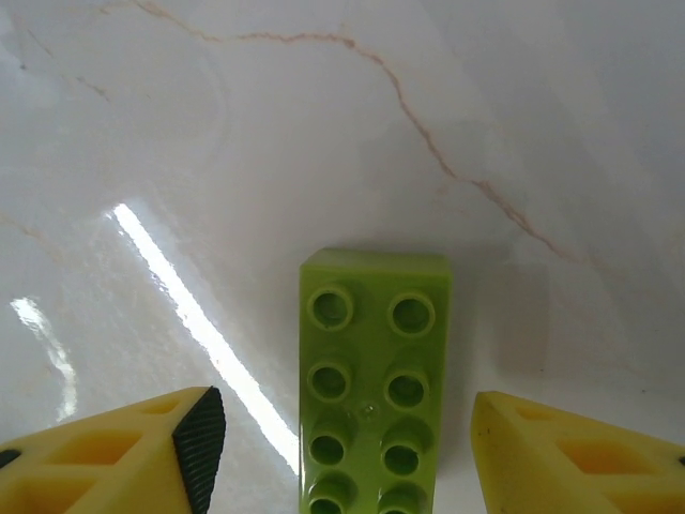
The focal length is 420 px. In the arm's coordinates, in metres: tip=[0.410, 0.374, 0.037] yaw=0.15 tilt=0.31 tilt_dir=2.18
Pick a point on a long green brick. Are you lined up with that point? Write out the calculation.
Long green brick: pixel (371, 365)
Going straight down, the gripper lands at: (346, 407)
Error right in the image ≈ 0.006 m
Error up in the image ≈ 0.010 m
Image right, in the arm's axes = (cos(yaw), sin(yaw)) = (cos(0.15), sin(0.15)) = (0.989, 0.149)
Image up, in the arm's axes = (-sin(yaw), cos(yaw)) = (-0.149, 0.989)
Move = error right × image right + error up × image up = 0.006 × (0.989, 0.149) + 0.010 × (-0.149, 0.989) = (0.004, 0.011) m
Target = tip + move = (0.410, 0.374) + (0.004, 0.011) = (0.414, 0.385) m
Length of the move = √(0.004² + 0.011²) = 0.012 m
Lined up (within 0.02 m)? 0.012 < 0.02, so yes
